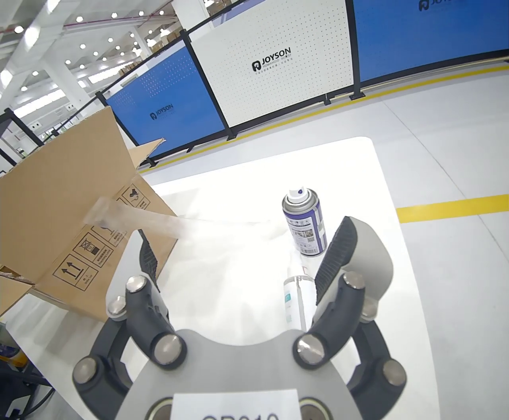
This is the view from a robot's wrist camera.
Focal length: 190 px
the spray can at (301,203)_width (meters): 0.040
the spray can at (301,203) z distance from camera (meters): 0.213
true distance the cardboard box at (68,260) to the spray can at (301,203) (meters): 0.318
